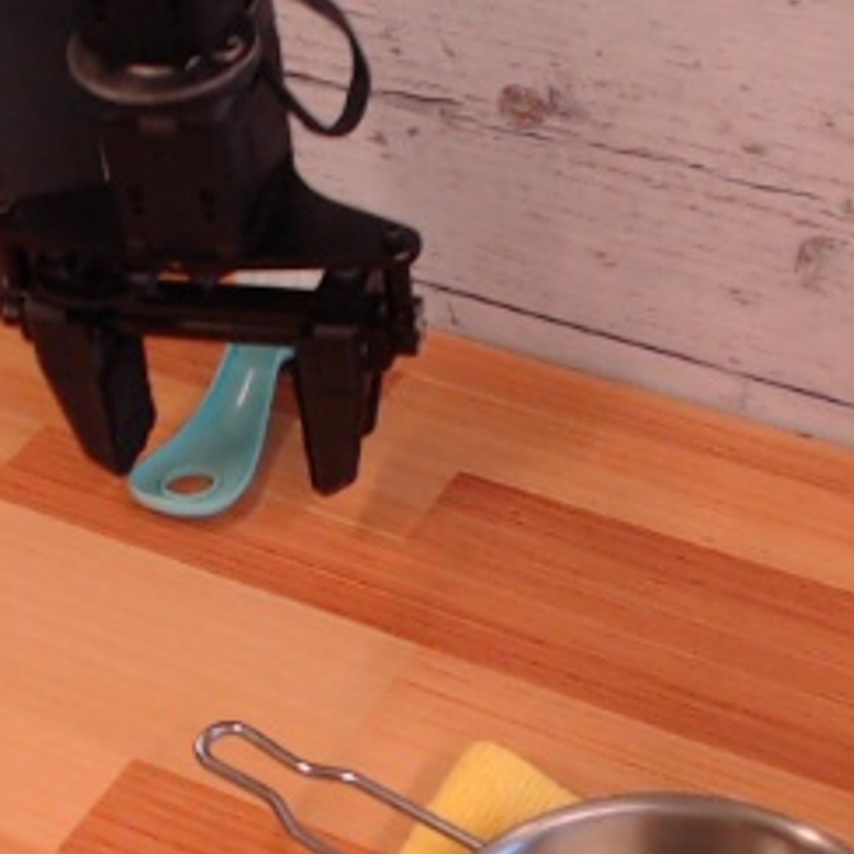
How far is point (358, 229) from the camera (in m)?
0.48
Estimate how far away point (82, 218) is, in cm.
48.5
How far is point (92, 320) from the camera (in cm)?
49.4
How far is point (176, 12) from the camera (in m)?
0.43
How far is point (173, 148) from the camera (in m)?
0.45
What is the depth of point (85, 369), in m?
0.50
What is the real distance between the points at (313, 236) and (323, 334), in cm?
2.2
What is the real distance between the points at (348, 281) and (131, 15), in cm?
7.9
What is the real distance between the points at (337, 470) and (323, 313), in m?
0.04
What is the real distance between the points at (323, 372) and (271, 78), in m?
0.07
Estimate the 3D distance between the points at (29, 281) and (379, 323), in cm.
8.2
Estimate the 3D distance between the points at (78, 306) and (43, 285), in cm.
0.9
